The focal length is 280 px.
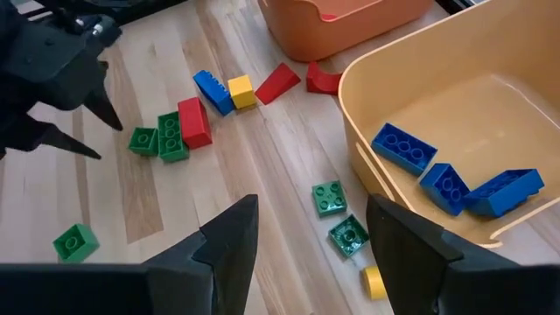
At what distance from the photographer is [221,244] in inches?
2.67

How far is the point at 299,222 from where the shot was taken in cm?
32.4

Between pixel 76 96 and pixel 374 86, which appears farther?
pixel 374 86

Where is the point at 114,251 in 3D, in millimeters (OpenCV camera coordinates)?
(-202, 110, 335)

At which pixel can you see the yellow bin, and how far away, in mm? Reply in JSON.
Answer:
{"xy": [489, 115], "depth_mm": 346}

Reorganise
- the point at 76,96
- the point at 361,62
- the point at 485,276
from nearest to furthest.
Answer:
the point at 485,276
the point at 76,96
the point at 361,62

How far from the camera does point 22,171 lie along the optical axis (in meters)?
0.40

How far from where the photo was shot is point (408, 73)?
308mm

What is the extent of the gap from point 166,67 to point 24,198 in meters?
0.27

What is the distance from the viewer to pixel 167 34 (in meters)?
0.49

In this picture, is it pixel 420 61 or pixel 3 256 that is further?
pixel 3 256

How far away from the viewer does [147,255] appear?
0.33 m

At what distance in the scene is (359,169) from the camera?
30.2cm

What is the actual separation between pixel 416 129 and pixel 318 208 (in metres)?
0.16

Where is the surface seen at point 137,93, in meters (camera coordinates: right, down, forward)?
(-0.228, -0.103, 0.441)

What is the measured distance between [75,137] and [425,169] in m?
0.48

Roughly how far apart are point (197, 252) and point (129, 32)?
572 millimetres

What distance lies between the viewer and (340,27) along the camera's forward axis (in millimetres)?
368
